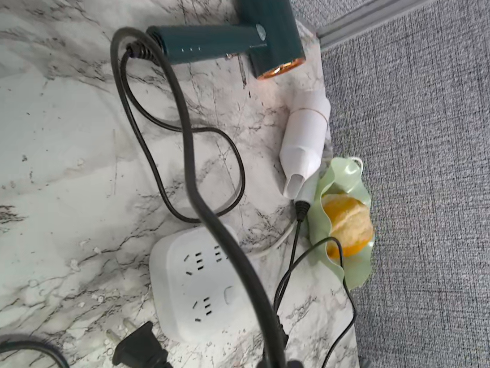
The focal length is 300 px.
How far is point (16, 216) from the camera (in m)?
0.199
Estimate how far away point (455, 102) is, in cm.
58.3
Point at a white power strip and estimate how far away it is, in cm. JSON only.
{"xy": [198, 291], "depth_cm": 27.9}
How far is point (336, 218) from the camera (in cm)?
48.7
